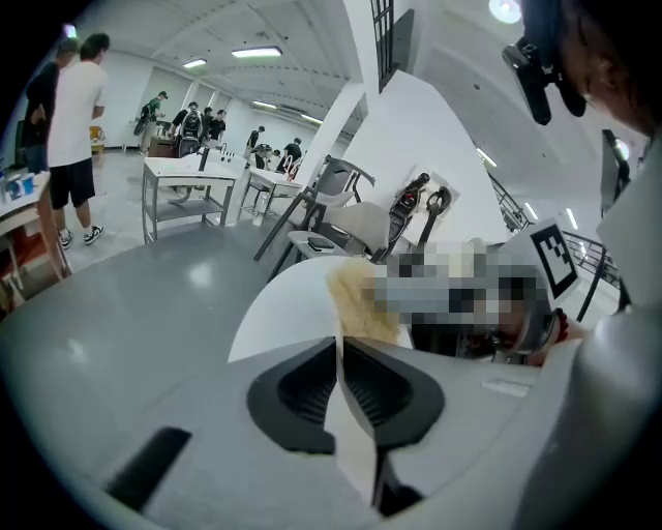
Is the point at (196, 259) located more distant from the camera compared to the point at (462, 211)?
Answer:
no
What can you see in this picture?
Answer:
People, tables, chairs, ceiling lights, black gripper jaws, a black-and-white square marker
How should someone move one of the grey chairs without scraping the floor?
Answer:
Lift it by its frame
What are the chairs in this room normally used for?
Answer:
Sitting on
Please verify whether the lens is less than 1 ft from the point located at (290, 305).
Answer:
yes
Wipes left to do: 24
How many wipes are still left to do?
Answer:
There are 24 wipes left to do.
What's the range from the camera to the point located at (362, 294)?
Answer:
0.4 ft, roughly.
